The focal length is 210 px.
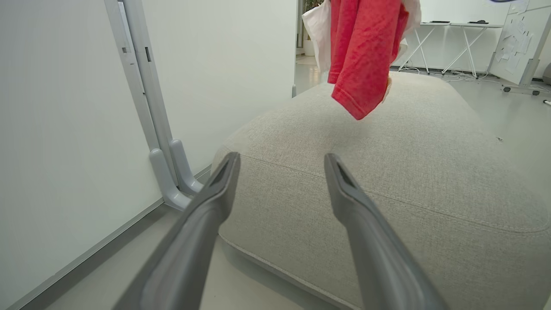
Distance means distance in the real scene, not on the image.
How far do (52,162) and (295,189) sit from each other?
1.559 feet

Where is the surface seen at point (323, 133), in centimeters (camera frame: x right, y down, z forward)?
(8.6, -2.9, 38.5)

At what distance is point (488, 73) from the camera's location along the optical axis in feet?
8.62

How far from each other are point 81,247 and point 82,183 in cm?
15.6

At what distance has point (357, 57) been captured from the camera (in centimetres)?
28.4

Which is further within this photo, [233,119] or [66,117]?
[233,119]

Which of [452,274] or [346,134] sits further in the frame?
[346,134]

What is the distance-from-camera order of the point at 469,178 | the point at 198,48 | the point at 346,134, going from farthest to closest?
1. the point at 198,48
2. the point at 346,134
3. the point at 469,178

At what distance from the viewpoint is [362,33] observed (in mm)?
283

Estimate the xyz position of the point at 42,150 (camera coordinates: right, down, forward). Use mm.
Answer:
(-442, 3, 374)

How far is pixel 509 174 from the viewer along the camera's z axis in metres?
0.28

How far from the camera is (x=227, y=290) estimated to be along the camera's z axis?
18.59 inches

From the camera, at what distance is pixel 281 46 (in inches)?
44.14

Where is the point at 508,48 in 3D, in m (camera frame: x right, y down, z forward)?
(2.676, -1.170, 2.246)

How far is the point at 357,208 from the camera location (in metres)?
0.07

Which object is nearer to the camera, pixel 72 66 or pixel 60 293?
pixel 72 66

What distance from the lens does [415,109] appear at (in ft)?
1.53

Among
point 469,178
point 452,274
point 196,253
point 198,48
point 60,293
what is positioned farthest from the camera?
point 198,48

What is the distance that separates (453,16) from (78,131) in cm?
392.0

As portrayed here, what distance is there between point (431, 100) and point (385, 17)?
38.3cm

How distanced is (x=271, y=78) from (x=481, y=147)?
918 millimetres

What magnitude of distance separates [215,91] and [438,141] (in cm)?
66.8

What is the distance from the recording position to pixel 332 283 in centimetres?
34.0
